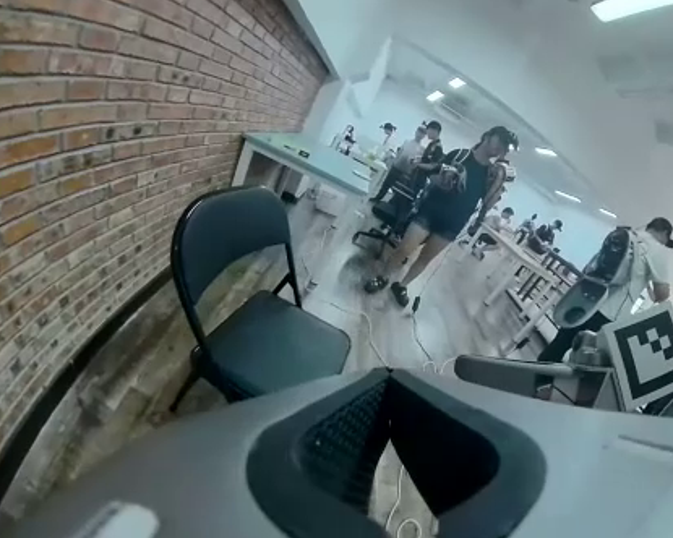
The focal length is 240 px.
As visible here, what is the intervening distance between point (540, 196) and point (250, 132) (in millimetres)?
5064

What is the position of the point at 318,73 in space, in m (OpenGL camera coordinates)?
(-0.233, 1.718, -1.829)

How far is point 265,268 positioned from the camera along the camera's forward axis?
5.529ft

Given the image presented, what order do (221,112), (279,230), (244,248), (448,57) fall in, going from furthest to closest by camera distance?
1. (448,57)
2. (221,112)
3. (279,230)
4. (244,248)

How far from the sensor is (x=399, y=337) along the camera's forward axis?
5.364 ft

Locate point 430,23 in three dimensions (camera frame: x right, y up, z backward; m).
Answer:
(0.838, 2.565, -1.706)

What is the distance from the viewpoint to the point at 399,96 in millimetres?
4456

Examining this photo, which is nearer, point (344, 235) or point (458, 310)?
point (458, 310)

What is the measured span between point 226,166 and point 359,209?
2.455 metres

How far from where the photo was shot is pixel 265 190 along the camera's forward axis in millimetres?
676

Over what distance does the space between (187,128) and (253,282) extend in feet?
3.048

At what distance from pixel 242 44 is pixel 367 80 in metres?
2.026

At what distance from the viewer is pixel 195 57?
0.641 meters

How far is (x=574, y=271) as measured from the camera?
2351 mm

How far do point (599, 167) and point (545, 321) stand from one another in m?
2.348

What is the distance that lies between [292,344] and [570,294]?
76.68 inches

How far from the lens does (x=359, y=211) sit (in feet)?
11.664

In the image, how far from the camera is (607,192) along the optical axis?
2106mm

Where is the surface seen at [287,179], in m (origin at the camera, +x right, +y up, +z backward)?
(-0.549, 0.965, -2.590)

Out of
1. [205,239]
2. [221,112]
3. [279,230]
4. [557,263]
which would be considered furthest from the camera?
[557,263]

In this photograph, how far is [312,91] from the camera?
76.81 inches

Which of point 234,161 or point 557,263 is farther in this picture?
point 557,263

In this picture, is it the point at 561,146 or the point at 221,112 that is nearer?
the point at 221,112
